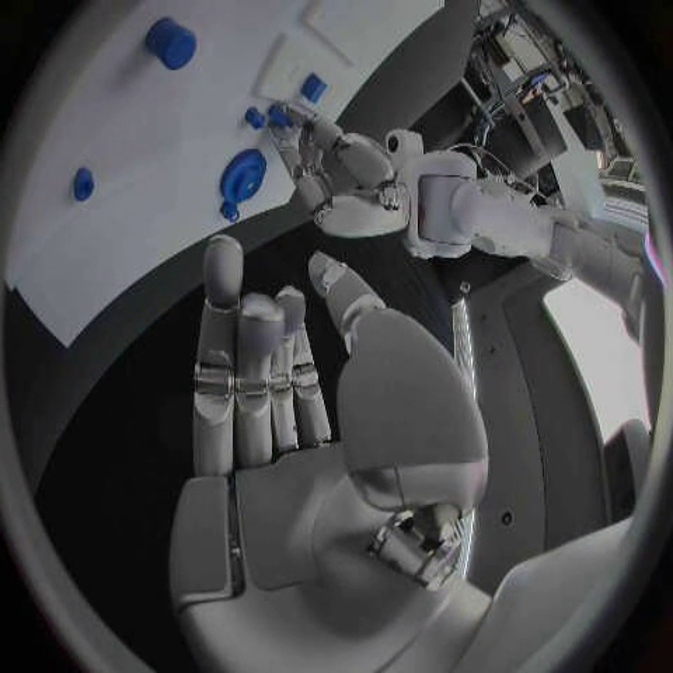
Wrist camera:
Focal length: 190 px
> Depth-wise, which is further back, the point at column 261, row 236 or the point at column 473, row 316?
point at column 473, row 316
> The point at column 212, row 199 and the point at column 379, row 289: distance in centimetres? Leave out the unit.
124.5
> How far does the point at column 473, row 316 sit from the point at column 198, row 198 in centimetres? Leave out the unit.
307.6
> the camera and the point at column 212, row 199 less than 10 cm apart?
Nope.
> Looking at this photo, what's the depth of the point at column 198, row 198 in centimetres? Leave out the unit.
15.2
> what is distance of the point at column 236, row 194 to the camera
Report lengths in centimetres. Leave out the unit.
17.9
